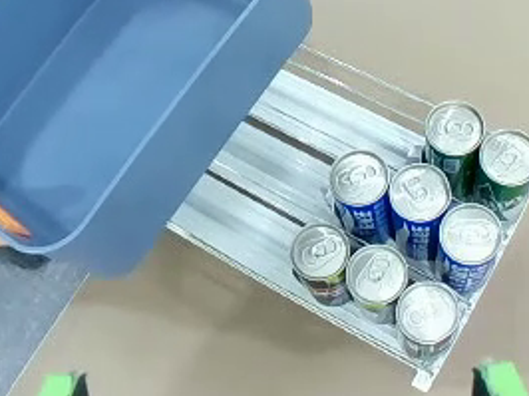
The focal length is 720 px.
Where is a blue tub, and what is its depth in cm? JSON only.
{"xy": [88, 94], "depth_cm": 56.6}
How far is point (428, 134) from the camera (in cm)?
60.4
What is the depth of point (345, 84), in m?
0.790
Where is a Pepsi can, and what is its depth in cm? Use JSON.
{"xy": [356, 178], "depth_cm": 60.2}
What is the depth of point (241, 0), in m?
0.574
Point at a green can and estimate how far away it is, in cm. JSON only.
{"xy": [508, 154], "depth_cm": 58.3}
